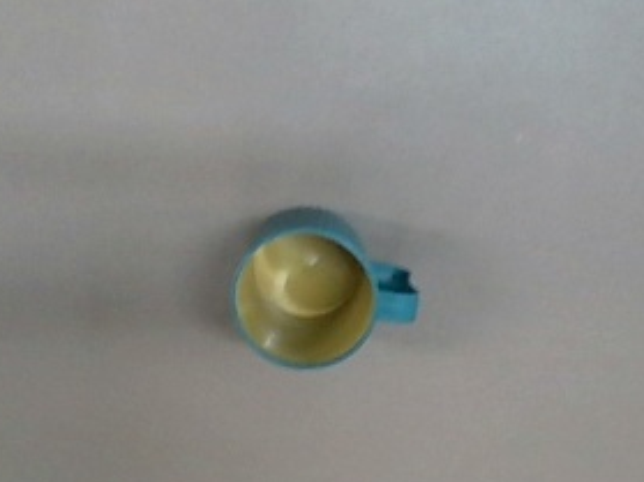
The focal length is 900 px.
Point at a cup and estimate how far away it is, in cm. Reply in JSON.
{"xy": [312, 296], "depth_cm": 57.9}
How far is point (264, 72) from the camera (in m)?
0.560
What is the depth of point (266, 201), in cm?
57.9
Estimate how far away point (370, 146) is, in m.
0.570
